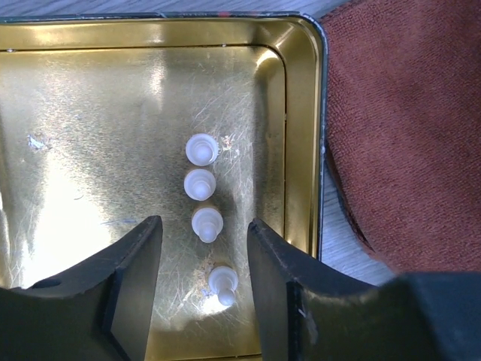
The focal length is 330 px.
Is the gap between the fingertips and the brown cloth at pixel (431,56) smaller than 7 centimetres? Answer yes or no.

No

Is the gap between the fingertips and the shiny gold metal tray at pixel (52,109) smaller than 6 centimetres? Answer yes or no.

No

